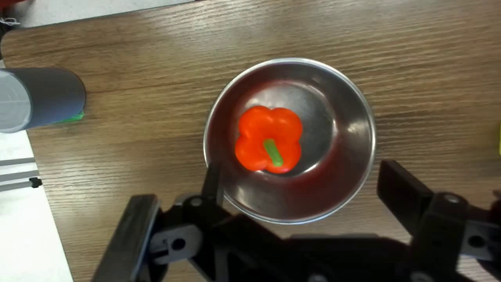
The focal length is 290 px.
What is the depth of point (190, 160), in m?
0.26
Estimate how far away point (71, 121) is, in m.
0.26
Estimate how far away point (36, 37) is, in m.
0.24
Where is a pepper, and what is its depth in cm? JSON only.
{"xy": [270, 127], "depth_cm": 22.1}
